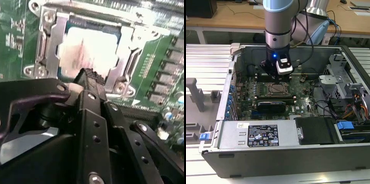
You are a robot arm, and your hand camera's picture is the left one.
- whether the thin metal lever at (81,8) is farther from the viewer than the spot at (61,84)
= yes
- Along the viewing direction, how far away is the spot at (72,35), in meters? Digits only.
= 0.157
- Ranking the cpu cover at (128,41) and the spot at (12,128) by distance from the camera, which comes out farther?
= cpu cover at (128,41)
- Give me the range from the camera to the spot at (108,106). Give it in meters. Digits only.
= 0.123
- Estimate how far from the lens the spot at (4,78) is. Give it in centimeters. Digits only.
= 18.4
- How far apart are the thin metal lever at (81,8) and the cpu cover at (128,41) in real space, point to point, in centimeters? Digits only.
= 4.3
